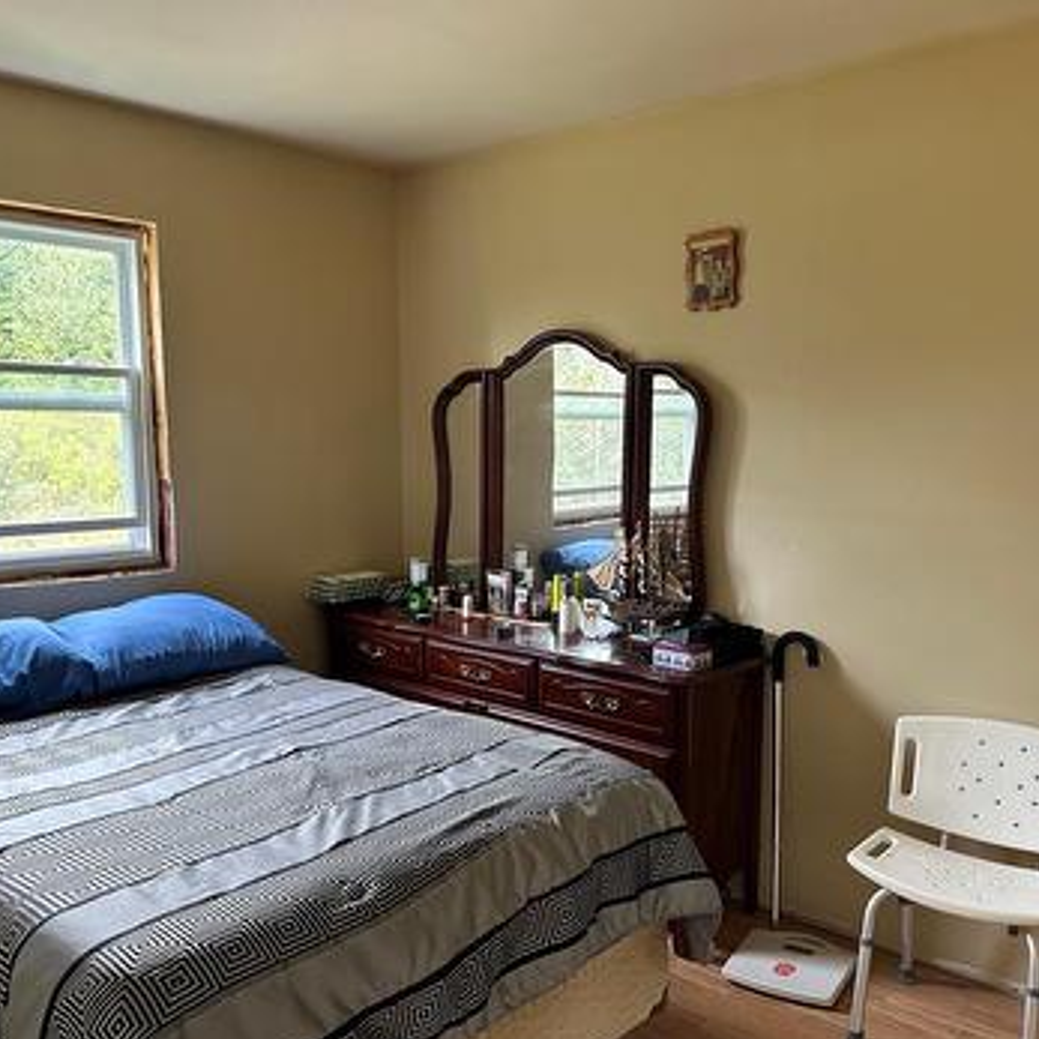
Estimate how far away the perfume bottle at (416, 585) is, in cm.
379.7
